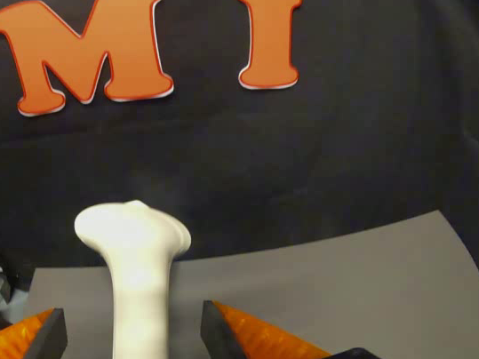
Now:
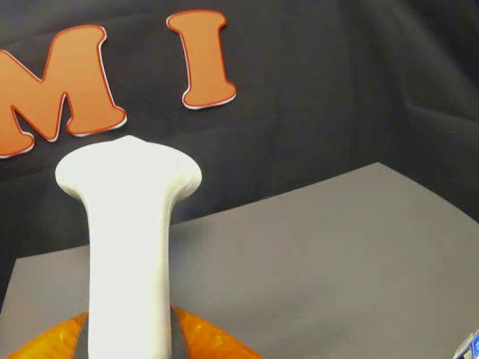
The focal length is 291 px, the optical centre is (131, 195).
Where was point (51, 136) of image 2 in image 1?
[86, 97]
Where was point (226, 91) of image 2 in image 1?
[287, 76]
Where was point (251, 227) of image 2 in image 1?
[300, 273]
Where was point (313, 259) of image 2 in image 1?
[350, 327]
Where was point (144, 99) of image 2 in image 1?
[196, 69]
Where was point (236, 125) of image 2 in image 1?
[290, 112]
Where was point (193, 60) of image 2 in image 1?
[258, 37]
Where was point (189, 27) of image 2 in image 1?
[260, 0]
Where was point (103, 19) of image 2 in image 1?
out of view
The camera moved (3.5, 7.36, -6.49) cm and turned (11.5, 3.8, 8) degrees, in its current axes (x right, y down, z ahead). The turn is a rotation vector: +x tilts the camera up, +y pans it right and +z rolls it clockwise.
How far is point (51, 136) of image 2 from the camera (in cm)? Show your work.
In image 1: (86, 97)
Lens distortion: too large to triangulate
Depth by eye ≈ 76.7 cm
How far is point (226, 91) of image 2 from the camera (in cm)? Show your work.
In image 1: (287, 76)
Lens distortion: too large to triangulate
Depth by eye ≈ 73.7 cm
